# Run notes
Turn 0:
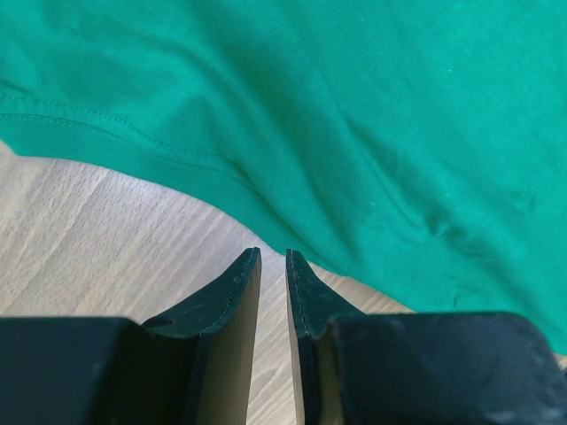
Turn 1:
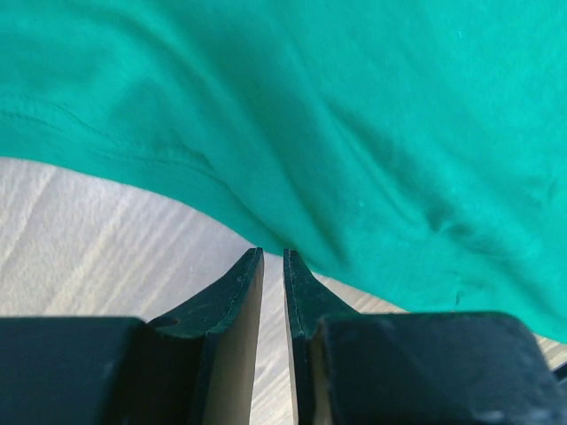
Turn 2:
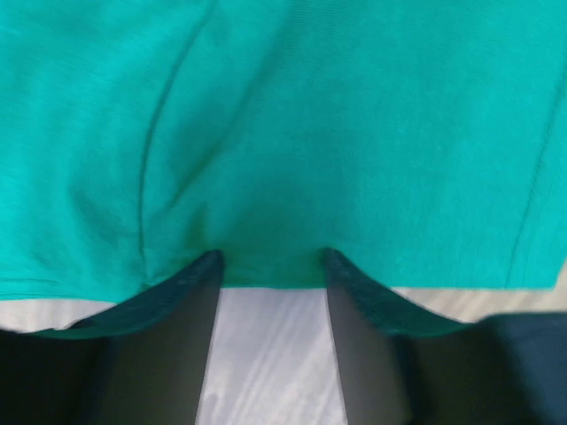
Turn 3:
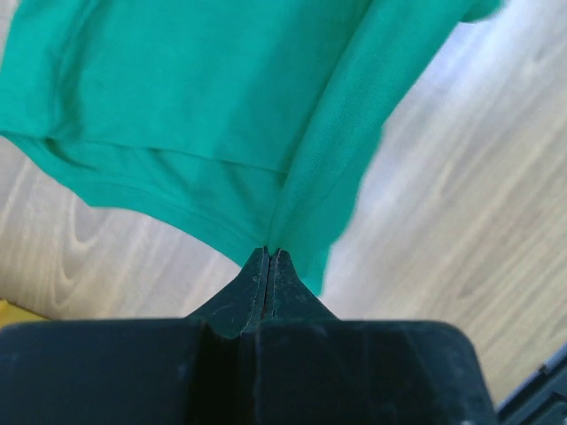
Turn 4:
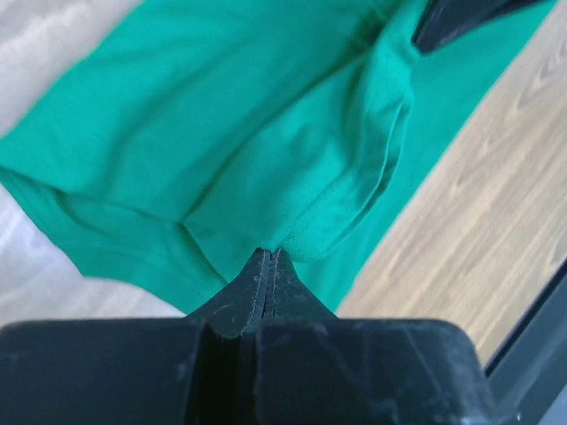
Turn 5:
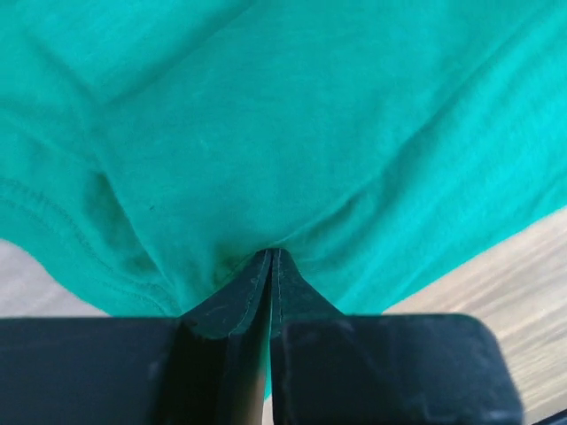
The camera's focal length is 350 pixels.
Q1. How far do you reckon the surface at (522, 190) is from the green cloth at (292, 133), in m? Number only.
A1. 0.108

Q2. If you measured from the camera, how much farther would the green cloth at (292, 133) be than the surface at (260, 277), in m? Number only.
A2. 0.022

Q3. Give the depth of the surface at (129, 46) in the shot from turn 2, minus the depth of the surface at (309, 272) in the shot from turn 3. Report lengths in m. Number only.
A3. -0.150

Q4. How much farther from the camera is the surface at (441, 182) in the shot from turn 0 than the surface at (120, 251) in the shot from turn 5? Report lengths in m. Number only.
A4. 0.026

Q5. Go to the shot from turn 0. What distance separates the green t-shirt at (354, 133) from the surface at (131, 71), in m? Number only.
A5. 0.099

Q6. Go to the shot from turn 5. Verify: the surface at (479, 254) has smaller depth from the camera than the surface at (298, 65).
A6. No.

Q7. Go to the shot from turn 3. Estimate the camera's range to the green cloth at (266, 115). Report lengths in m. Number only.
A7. 0.224

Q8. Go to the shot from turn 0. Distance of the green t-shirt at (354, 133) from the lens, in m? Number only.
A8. 0.157

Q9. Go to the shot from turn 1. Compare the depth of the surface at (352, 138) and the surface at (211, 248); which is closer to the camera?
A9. surface at (352, 138)

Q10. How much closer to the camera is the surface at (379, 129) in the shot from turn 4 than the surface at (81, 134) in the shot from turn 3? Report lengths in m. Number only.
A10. 0.037

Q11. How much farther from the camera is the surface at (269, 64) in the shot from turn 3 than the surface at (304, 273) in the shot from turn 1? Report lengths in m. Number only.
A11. 0.103

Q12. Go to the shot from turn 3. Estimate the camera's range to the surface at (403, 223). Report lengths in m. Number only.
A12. 0.255

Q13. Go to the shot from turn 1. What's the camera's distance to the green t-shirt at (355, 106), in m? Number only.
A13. 0.124

